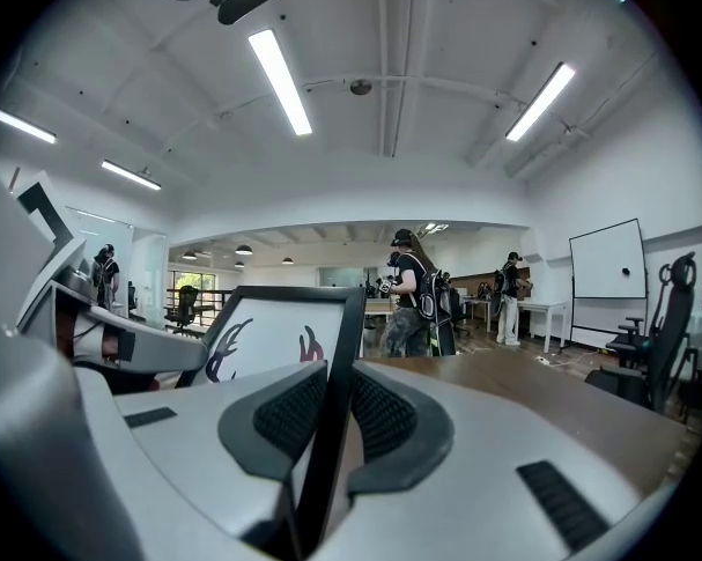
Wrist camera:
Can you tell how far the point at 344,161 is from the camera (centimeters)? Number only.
274.5
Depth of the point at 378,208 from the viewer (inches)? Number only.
108.1
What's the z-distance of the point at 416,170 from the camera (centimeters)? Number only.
267.9
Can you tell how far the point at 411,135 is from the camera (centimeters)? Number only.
226.3
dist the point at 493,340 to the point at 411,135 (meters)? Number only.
4.046
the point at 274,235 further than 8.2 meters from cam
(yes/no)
No
